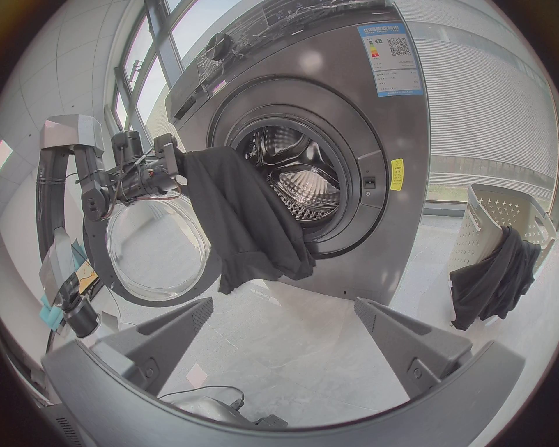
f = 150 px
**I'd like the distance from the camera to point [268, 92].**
21.7 centimetres

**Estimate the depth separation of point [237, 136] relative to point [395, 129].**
14.2 centimetres

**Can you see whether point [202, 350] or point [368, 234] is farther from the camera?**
point [202, 350]

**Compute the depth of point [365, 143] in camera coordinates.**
20.5 centimetres

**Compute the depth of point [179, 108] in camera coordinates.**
29.8 centimetres

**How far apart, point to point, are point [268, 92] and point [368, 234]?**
34.6 centimetres

